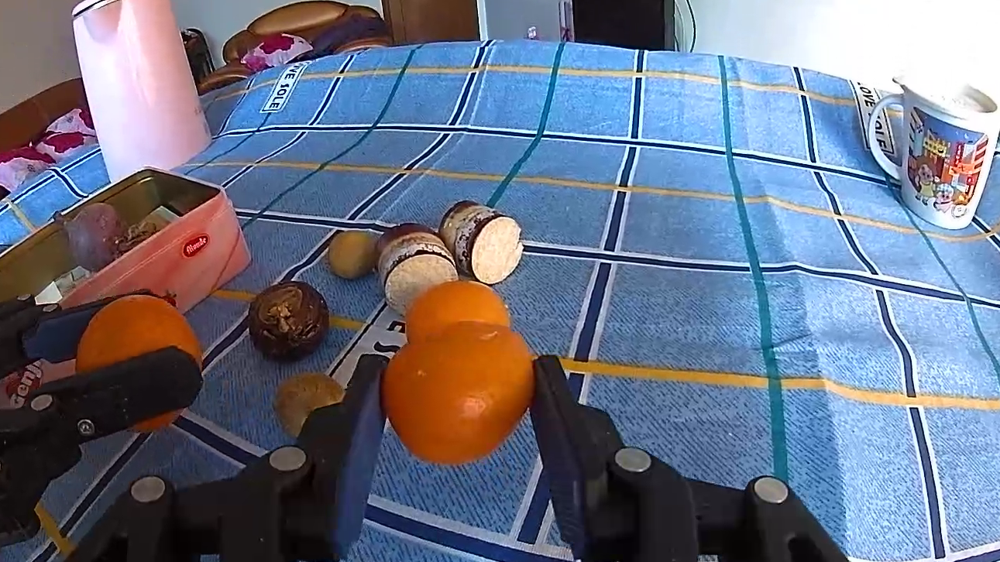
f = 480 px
Could a parallel gripper set to 6 cm close around the orange fruit at x=455, y=391? Return a boolean. true
What's the depth to the orange fruit at x=455, y=391? (in cm) 10.0 cm
